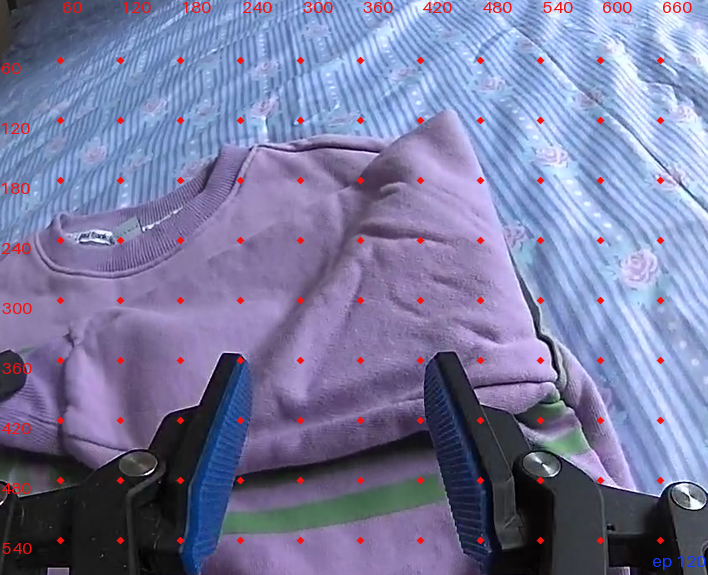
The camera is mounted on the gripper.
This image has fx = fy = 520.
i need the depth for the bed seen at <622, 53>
31.8 centimetres
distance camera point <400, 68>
35.4 centimetres
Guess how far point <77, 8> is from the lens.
110.5 centimetres
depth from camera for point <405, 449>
17.7 centimetres
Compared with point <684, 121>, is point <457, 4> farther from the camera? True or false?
True
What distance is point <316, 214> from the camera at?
26.3 centimetres
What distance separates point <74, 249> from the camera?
28.9 centimetres
